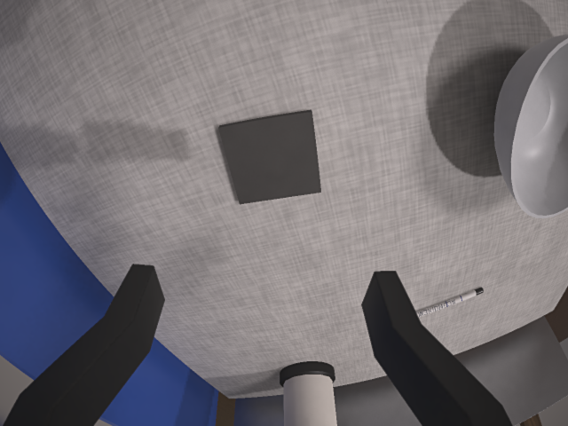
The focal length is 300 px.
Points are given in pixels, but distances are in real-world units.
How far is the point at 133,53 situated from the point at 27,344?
288 millimetres

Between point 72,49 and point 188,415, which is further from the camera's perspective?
point 188,415

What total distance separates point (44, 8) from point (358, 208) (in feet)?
1.00

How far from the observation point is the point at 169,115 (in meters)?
0.19

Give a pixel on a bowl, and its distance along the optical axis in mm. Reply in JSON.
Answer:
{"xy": [556, 122], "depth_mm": 188}

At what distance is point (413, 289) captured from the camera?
12.50 inches

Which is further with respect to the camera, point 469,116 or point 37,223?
point 37,223

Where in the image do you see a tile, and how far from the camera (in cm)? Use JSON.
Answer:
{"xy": [272, 156], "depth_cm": 21.1}

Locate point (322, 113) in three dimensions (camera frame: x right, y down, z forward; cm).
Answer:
(2.7, -7.0, 19.8)

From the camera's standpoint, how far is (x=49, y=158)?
0.20m

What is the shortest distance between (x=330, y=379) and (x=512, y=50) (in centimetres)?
47.4

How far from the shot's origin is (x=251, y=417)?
0.52 metres

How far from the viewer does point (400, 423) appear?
1.398 feet

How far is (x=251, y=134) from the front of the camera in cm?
20.1

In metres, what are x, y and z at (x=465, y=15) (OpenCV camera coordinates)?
(0.133, -0.141, 0.152)

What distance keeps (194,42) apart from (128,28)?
5.0 centimetres

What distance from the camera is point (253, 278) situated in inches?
11.55

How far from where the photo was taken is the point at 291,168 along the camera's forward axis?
21.7cm

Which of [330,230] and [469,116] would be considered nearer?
[469,116]

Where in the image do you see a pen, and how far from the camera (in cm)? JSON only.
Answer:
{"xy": [450, 302], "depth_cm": 33.1}
